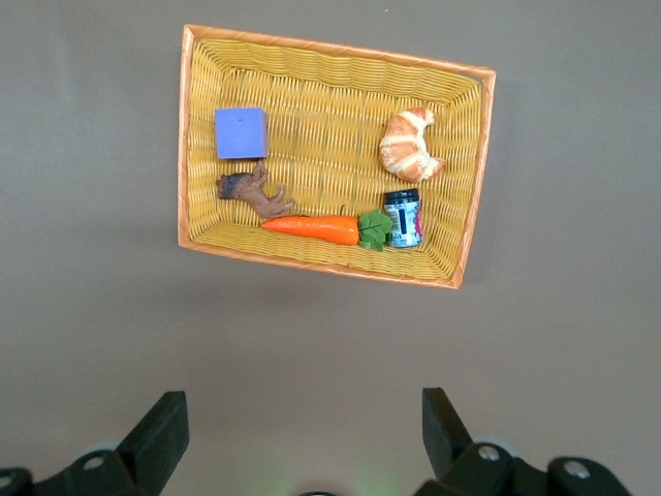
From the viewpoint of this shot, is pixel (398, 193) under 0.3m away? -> no
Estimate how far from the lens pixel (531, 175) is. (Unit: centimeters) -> Roughly 56.7cm.
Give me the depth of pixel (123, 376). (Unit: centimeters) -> Roughly 63.4cm.
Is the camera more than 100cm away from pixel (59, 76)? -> no
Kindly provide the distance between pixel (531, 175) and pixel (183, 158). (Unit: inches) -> approx 18.8in
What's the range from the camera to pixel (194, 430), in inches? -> Depth: 25.5in.
